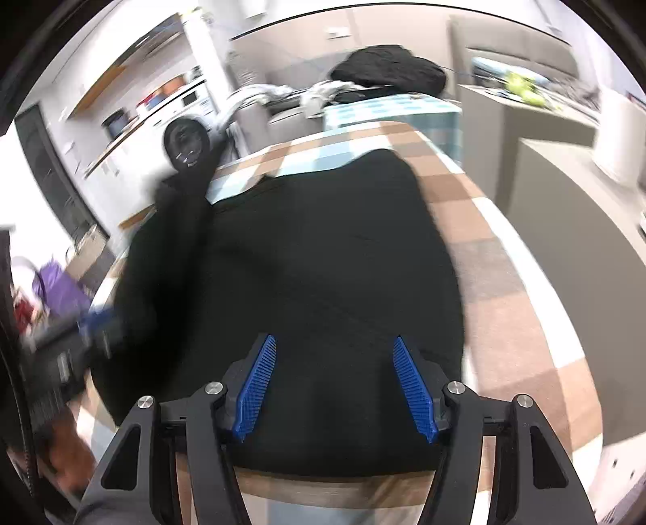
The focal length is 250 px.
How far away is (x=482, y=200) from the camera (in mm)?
237

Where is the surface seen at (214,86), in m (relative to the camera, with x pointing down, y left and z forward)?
(-1.450, 0.885, 1.284)

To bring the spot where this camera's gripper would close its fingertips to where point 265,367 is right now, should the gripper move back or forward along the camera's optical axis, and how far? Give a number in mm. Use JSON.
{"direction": "back", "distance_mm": 31}

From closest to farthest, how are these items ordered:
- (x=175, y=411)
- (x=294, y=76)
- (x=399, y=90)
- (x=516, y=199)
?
(x=175, y=411) < (x=516, y=199) < (x=399, y=90) < (x=294, y=76)

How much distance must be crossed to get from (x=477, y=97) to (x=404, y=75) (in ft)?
3.337

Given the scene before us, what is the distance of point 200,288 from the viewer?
0.742 feet

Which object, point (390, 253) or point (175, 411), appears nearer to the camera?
point (175, 411)

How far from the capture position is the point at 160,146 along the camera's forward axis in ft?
5.046

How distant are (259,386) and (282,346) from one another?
85mm

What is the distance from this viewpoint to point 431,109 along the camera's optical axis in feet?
2.736

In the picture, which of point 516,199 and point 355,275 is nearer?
point 355,275

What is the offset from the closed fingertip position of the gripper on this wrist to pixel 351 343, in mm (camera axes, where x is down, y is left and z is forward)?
(6, -12, 33)

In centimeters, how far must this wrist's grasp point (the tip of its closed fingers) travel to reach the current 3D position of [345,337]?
3.7

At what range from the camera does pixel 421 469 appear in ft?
0.343

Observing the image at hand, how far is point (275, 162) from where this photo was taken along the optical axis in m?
0.461

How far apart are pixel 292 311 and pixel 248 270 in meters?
0.070

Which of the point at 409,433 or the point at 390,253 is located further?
the point at 390,253

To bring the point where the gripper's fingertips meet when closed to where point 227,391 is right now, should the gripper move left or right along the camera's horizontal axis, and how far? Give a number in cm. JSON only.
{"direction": "left", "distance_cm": 3.7}

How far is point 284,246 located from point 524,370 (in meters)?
0.228

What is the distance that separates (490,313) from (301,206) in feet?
0.720

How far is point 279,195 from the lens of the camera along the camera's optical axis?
30.5 centimetres

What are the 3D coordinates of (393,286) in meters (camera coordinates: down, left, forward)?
(0.006, -0.046, 0.180)

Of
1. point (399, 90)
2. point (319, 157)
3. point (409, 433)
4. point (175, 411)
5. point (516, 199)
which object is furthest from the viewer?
point (399, 90)

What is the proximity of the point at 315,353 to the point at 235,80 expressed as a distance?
7.179 feet

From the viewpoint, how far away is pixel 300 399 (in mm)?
147

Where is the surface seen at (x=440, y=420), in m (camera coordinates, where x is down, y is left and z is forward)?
(0.044, -0.034, 0.063)

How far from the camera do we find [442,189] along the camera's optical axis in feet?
0.869
